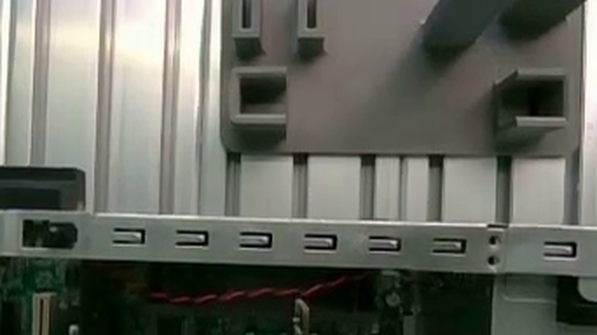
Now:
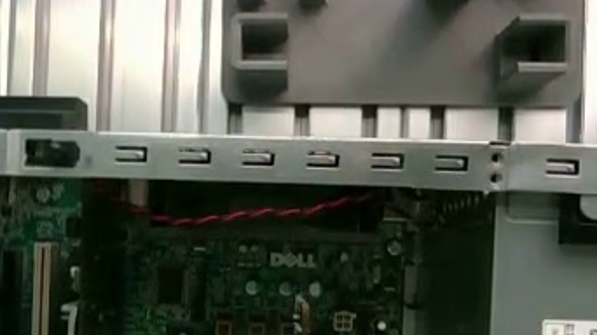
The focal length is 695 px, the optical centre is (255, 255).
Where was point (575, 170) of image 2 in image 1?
[572, 252]
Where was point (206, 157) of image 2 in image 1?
[204, 239]
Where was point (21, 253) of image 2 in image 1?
[20, 303]
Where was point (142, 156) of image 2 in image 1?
[139, 238]
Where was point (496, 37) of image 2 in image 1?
[494, 87]
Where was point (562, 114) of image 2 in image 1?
[561, 163]
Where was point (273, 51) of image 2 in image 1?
[271, 101]
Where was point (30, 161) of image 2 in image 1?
[27, 242]
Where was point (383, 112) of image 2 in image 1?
[381, 161]
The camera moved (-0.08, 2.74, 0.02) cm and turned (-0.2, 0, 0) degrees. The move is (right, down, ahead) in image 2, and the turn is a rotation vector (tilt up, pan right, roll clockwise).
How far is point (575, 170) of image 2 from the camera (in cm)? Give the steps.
In image 1: (572, 252)
Lens distortion: small
Corrected for the turn = (572, 252) rotated by (0.2, 0, 0) degrees = (572, 250)
Shift in y = 250 − 170 = 80 px
Pixels from centre = 250 − 255 = -5 px
Depth = (focal length × move down − pixels from centre × move ahead) ÷ shift = (695 × 2.74 − (-5) × 0.02) ÷ 80 = (1904.3 − (-0.1)) ÷ 80 = 1904.4 ÷ 80 = 23.8 cm
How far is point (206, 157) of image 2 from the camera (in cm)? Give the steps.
In image 1: (204, 239)
Lens distortion: small
Corrected for the turn = (204, 239) rotated by (0.2, 0, 0) degrees = (204, 237)
Shift in y = 237 − 157 = 80 px
Pixels from centre = 237 − 255 = -18 px
Depth = (focal length × move down − pixels from centre × move ahead) ÷ shift = (695 × 2.74 − (-18) × 0.02) ÷ 80 = (1904.3 − (-0.36)) ÷ 80 = 1904.66 ÷ 80 = 23.8 cm
